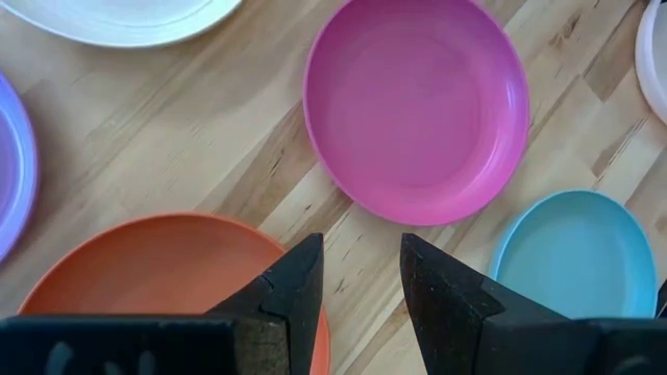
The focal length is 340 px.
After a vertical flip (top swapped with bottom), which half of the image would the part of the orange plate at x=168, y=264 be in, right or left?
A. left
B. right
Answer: A
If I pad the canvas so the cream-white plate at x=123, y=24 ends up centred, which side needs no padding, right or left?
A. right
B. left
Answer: A
